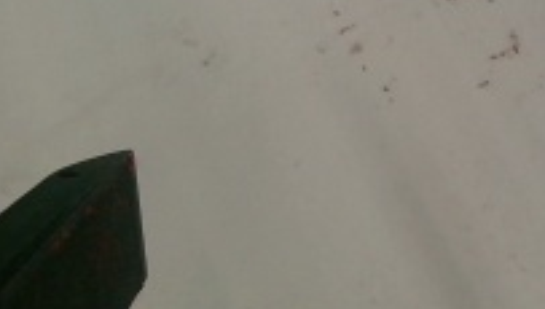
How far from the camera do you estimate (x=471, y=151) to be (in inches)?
9.31

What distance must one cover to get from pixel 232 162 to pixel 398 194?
0.07 meters

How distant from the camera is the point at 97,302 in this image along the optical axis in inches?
3.26

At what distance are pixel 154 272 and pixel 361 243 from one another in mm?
92

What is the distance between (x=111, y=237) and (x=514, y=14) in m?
0.21

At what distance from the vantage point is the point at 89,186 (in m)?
0.08

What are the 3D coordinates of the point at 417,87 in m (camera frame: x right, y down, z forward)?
(0.063, -0.029, 0.246)

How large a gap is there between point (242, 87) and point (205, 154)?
1.36 inches

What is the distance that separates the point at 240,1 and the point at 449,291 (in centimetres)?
15.9

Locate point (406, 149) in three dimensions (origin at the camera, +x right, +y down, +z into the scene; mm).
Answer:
(57, -2, 243)

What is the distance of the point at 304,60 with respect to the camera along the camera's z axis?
0.857 feet

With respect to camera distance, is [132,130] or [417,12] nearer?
[417,12]

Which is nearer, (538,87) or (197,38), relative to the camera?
(538,87)

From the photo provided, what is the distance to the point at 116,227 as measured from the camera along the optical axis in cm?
8.9

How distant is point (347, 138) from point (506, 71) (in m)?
0.07

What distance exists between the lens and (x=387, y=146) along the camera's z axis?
0.25 metres

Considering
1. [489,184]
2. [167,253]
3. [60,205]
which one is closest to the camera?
[60,205]

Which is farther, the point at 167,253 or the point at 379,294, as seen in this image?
the point at 167,253

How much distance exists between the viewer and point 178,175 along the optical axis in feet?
0.88

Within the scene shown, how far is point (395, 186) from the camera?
9.54 inches

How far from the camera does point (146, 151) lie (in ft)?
0.90

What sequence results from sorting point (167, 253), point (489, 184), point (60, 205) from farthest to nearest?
point (167, 253)
point (489, 184)
point (60, 205)

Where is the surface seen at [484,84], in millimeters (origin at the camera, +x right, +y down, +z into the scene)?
(90, -30, 239)
